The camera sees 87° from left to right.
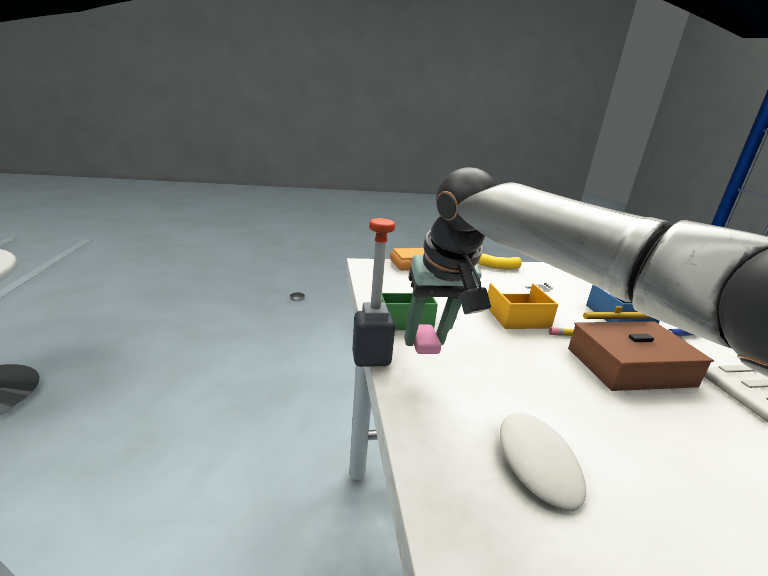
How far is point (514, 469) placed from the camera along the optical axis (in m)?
0.452

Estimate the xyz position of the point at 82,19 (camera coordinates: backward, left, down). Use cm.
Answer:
(-444.6, 330.7, -294.5)

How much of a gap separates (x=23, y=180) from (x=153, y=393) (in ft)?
15.589

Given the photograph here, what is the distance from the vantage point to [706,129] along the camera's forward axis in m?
4.302

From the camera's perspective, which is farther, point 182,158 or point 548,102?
point 548,102

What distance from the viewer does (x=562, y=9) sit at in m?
5.148

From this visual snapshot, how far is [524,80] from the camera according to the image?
17.824 ft

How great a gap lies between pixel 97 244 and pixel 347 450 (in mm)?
2724

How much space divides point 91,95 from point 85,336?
4.257 metres

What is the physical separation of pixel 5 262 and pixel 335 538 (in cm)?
143.3

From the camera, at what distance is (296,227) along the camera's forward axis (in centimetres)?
383.2

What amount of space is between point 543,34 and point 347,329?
16.931 ft

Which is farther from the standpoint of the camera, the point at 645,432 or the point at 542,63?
the point at 542,63

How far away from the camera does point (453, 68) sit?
5.235 m

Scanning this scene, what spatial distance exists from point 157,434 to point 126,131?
4.888 metres

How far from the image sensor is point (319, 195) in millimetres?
5198

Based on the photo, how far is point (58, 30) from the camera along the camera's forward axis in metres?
4.453

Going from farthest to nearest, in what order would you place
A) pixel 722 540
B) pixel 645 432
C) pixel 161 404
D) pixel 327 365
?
pixel 327 365
pixel 161 404
pixel 645 432
pixel 722 540

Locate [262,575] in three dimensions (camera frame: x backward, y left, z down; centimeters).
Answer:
(-103.2, 30.9, 73.2)

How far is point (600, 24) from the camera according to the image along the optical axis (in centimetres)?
529.2

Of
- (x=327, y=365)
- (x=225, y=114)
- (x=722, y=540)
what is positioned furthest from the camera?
(x=225, y=114)

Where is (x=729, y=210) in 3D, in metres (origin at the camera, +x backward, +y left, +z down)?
(-2.430, -2.072, -0.465)
